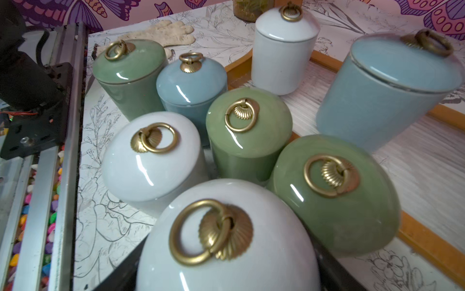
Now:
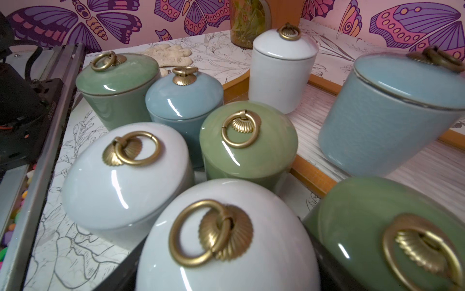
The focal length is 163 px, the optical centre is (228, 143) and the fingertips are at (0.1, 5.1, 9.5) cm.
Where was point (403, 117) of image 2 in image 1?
[389, 99]
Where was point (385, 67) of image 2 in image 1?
[378, 52]
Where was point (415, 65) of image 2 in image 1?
[406, 50]
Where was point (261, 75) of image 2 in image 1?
[263, 57]
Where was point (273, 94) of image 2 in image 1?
[274, 75]
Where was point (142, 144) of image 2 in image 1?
[162, 134]
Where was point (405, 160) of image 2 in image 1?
[392, 137]
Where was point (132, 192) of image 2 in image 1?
[157, 174]
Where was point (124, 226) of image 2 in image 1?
[151, 199]
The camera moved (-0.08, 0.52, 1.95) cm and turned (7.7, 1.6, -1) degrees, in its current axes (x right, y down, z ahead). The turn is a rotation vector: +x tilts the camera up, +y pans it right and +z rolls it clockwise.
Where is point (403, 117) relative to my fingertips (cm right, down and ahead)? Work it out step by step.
Same point in image 1: (389, 99)
Lens distortion: small
With the camera's turn undone = (389, 99) rotated by (-7.7, -1.6, 1) degrees = (377, 125)
Shift in x = 377 - 403 = -26 px
Pixels from centre = 377 - 228 = 149 px
Depth = (focal length * move right - pixels from centre * move ahead) / shift = (163 * (-0.08) - 149 * 1.95) / (-26) = (-13.04 - 290.55) / (-26) = -303.59 / (-26) = 11.7 cm
Right of the camera ~ 12.6 cm
Down from the camera ~ -1.7 cm
Offset = (right, down, depth) - fingertips = (12.6, -1.7, 11.7) - (0.1, 5.1, 9.5) = (12.5, -6.8, 2.2) cm
Would the fingertips close on that exact spot? no
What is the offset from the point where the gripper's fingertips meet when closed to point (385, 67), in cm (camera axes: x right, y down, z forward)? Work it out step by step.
Same point in image 1: (378, 52)
Lens distortion: small
With the camera's turn undone = (378, 52) rotated by (-7.7, -1.6, 1) degrees = (362, 83)
Shift in x = 362 - 385 = -23 px
Pixels from centre = 362 - 228 = 134 px
Depth = (focal length * move right - pixels from centre * move ahead) / shift = (163 * (-0.08) - 134 * 1.95) / (-23) = (-13.04 - 261.3) / (-23) = -274.34 / (-23) = 11.9 cm
Right of the camera ~ 11.5 cm
Down from the camera ~ -5.1 cm
Offset = (right, down, depth) - fingertips = (11.5, -5.1, 11.9) - (0.1, 5.1, 9.5) = (11.4, -10.2, 2.4) cm
Would the fingertips close on that exact spot? no
